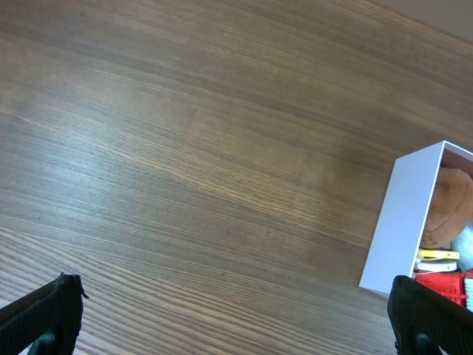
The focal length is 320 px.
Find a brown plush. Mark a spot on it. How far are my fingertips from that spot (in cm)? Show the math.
Where the fingertips would meet: pixel (234, 291), depth ≈ 9.5 cm
Brown plush: pixel (452, 203), depth ≈ 36.4 cm
Forward = object depth - fingertip depth = 36.4 - 9.5 = 26.9 cm
Right of the fingertips ≈ 24.7 cm
Down from the fingertips ≈ -0.5 cm
Total distance = √(forward² + right² + down²) = √(26.9² + 24.7² + (-0.5)²) = 36.5 cm
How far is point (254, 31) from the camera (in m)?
0.470
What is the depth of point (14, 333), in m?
0.067
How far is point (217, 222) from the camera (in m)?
0.405
